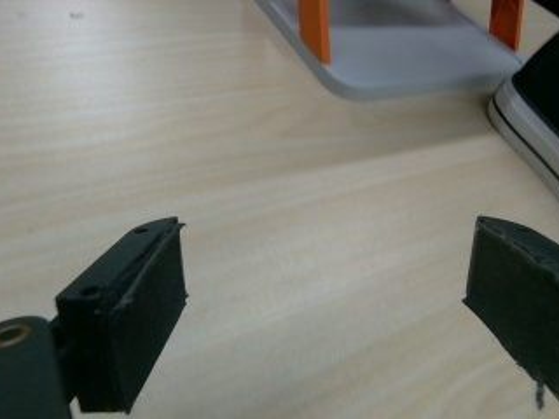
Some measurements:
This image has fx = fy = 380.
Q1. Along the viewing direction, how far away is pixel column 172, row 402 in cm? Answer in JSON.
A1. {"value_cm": 13.7}

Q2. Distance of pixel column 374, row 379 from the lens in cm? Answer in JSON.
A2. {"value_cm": 15.7}

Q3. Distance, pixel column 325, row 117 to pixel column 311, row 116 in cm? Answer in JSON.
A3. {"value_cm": 1.0}

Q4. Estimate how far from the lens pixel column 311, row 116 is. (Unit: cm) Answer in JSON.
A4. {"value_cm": 25.9}

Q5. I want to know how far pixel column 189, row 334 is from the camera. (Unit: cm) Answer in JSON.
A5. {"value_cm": 15.3}

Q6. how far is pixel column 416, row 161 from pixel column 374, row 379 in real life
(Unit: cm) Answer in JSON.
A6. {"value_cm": 15.2}

